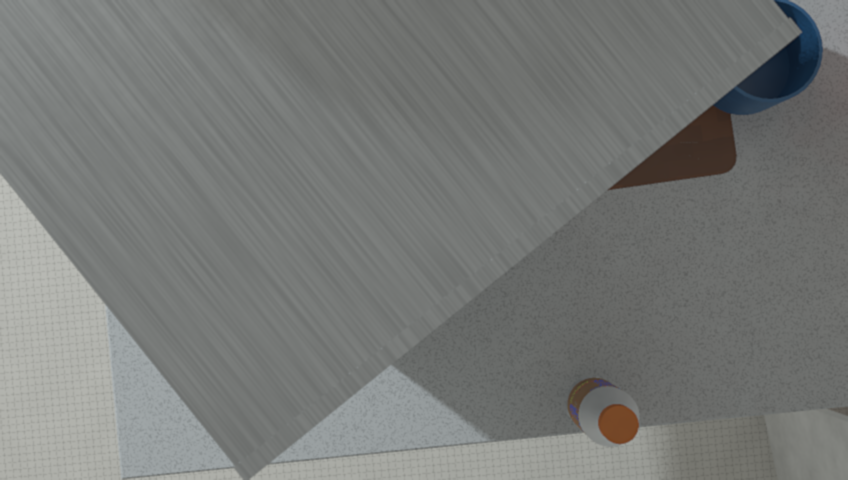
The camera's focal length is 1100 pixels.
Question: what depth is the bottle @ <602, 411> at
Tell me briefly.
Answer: Roughly 87.4 centimeters.

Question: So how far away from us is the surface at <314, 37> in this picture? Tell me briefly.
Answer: Roughly 35.3 centimeters.

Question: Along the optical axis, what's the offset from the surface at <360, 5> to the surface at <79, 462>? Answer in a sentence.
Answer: I'd say 154.4 centimeters.

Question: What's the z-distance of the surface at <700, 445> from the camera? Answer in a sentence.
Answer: The camera is 190.2 centimeters from the surface at <700, 445>.

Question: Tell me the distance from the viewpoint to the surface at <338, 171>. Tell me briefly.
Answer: 35.2 centimeters or so.

